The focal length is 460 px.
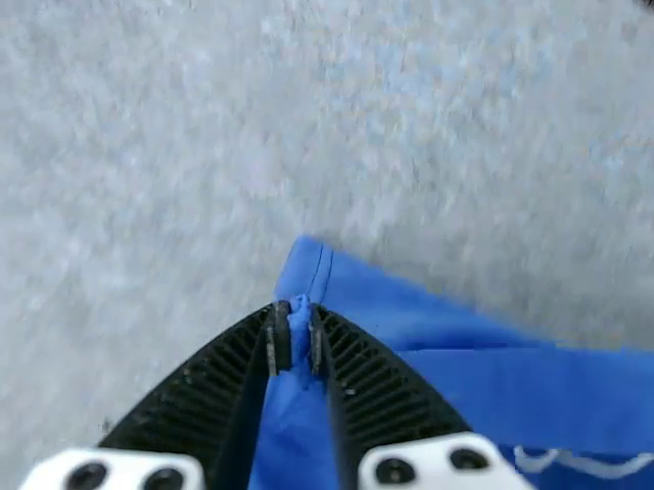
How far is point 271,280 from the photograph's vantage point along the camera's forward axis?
0.249 metres

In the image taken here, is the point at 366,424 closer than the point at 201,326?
Yes

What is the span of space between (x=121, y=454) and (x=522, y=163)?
245 mm

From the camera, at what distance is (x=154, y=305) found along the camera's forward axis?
0.250 metres

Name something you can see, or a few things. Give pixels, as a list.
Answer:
- blue shirt [450,357]

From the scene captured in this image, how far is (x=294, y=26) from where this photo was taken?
25.6 cm

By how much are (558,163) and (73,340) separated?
280 mm

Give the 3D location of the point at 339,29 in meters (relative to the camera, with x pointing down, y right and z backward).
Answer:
(-0.116, 0.014, -0.256)

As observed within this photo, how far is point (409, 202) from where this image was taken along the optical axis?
10.06 inches

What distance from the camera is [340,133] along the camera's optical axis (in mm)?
256

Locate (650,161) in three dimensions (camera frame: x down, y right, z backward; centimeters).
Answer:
(-4.4, 18.7, -25.9)

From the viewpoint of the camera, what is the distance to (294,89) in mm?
257

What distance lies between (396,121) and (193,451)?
21.4cm

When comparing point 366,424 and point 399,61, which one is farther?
point 399,61

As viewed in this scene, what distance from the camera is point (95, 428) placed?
24.7 centimetres

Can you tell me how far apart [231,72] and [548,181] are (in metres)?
0.184

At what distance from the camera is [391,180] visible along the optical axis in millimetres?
256
